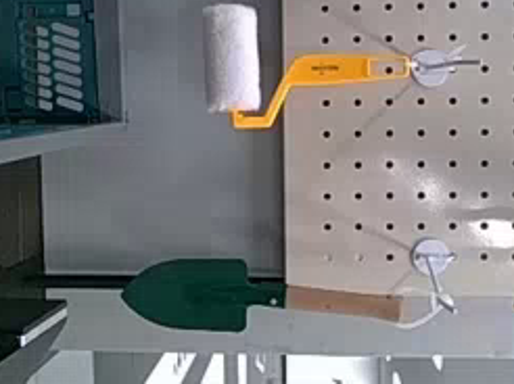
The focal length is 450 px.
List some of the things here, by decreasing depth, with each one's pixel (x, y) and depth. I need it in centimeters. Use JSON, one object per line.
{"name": "white round hook", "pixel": [431, 255], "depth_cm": 42.1}
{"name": "white round hook", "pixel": [423, 63], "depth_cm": 41.0}
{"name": "green garden trowel", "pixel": [212, 295], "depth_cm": 34.8}

